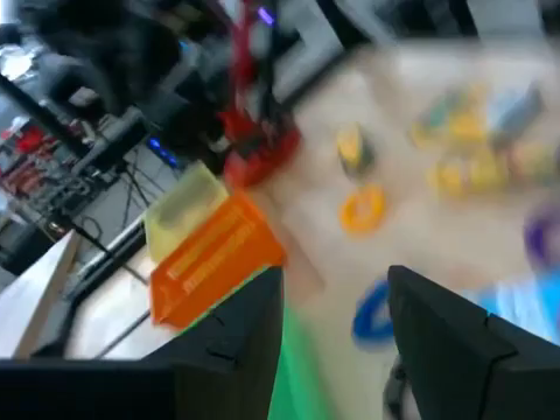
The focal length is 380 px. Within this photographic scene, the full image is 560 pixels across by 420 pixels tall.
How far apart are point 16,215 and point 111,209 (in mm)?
1054

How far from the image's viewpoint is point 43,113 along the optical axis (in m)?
1.053

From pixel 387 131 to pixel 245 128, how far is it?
0.252 metres

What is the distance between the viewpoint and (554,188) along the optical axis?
0.255 meters

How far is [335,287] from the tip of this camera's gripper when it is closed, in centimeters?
22.9

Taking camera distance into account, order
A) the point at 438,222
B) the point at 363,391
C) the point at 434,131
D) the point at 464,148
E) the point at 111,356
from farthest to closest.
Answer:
the point at 111,356
the point at 434,131
the point at 464,148
the point at 438,222
the point at 363,391

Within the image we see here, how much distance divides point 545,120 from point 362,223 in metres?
0.179

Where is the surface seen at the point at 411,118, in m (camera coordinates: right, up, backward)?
(0.157, 0.109, -0.443)

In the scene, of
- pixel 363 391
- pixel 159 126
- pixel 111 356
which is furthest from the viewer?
pixel 159 126

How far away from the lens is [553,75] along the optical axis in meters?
0.336

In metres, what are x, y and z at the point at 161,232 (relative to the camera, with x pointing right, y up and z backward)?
(-0.180, -0.035, -0.591)

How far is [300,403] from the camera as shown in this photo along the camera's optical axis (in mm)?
209

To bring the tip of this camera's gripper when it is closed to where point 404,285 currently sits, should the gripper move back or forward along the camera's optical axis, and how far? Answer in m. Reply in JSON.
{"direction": "back", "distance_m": 0.017}

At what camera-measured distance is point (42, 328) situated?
31.7cm

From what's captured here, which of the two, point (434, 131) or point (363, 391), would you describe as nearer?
point (363, 391)

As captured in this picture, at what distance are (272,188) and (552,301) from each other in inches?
15.92

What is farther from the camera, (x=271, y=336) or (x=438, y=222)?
(x=438, y=222)

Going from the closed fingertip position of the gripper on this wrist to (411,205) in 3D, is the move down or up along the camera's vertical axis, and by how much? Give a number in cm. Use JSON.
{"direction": "up", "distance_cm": 2.4}

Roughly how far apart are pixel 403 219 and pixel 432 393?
0.884 ft

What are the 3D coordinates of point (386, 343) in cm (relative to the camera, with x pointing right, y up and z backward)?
(7.5, -9.3, -25.9)

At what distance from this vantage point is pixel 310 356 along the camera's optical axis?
29.3 cm

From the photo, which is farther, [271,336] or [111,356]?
[111,356]

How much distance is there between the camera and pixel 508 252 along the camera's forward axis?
246 mm

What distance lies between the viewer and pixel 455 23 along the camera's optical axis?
0.730 m

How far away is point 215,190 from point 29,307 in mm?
327

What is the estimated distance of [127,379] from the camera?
0.118 feet

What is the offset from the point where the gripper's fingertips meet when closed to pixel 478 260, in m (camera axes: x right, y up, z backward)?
(0.123, -0.016, -0.148)
